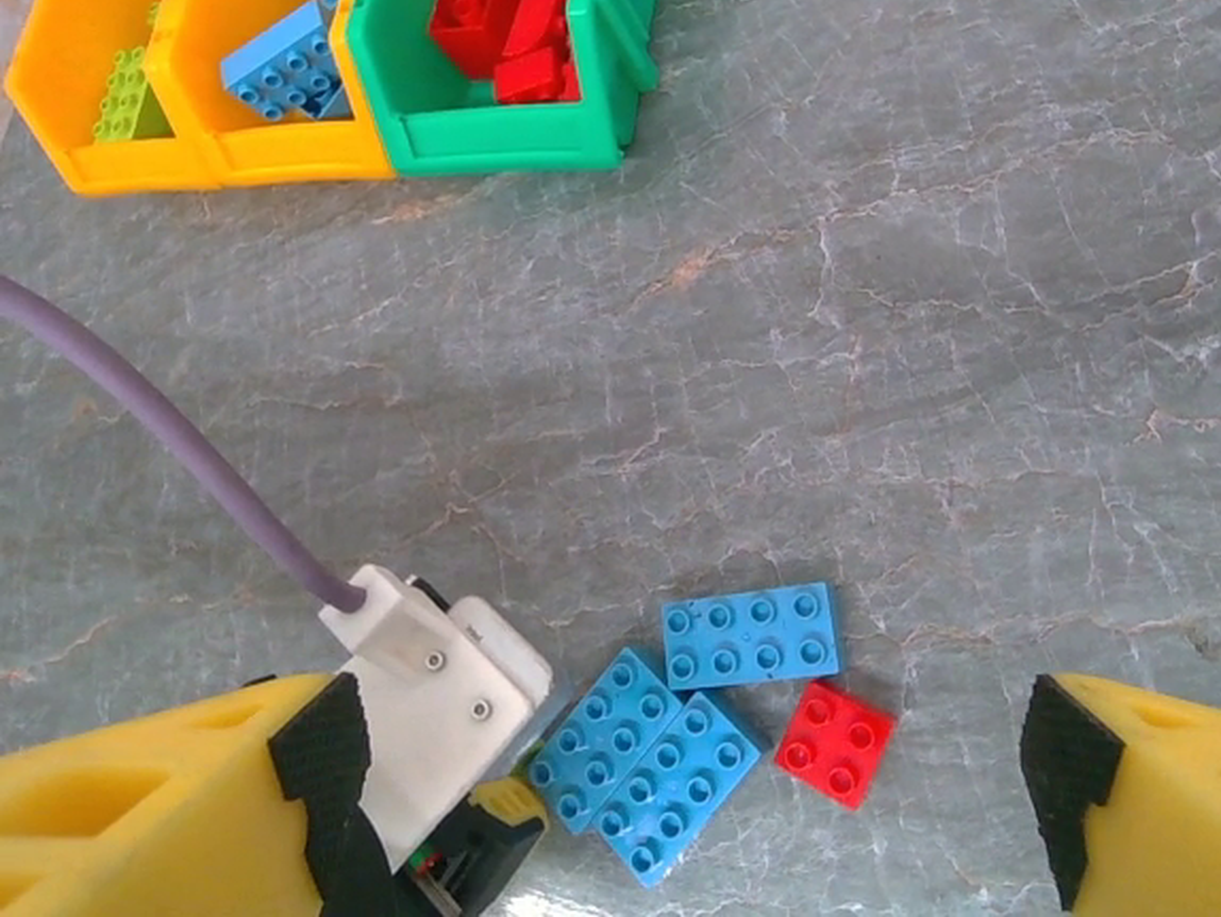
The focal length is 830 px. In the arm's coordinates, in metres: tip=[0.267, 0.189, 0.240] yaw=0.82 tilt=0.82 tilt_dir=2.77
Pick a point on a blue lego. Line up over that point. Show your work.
Blue lego: pixel (762, 635)
Spot straight below the gripper: (923, 667)
Gap right in the picture ≈ -0.053 m
Gap up in the picture ≈ 0.012 m
Picture right, in the arm's axes = (cos(yaw), sin(yaw)) = (cos(0.82), sin(0.82)) = (0.682, 0.731)
Picture up, in the arm's axes = (-sin(yaw), cos(yaw)) = (-0.731, 0.682)
Move = gap right · picture right + gap up · picture up = -0.053 · (0.682, 0.731) + 0.012 · (-0.731, 0.682) = (-0.045, -0.031) m
New position = tip + move = (0.267, 0.189) + (-0.045, -0.031) = (0.222, 0.158) m
Length of the move = √((-0.045)² + (-0.031)²) = 0.055 m
Lined up before the move (within 0.02 m)? 0.055 ≥ 0.02, so no
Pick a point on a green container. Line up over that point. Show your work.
Green container: pixel (441, 124)
Spot straight below the gripper: (923, 667)
Gap right in the picture ≈ -0.188 m
Gap up in the picture ≈ 0.237 m
Picture right, in the arm's axes = (cos(yaw), sin(yaw)) = (cos(0.82), sin(0.82)) = (0.682, 0.731)
Picture up, in the arm's axes = (-sin(yaw), cos(yaw)) = (-0.731, 0.682)
Move = gap right · picture right + gap up · picture up = -0.188 · (0.682, 0.731) + 0.237 · (-0.731, 0.682) = (-0.301, 0.024) m
New position = tip + move = (0.267, 0.189) + (-0.301, 0.024) = (-0.034, 0.213) m
Length of the move = √((-0.301)² + 0.024²) = 0.302 m
Lined up before the move (within 0.02 m)? 0.302 ≥ 0.02, so no
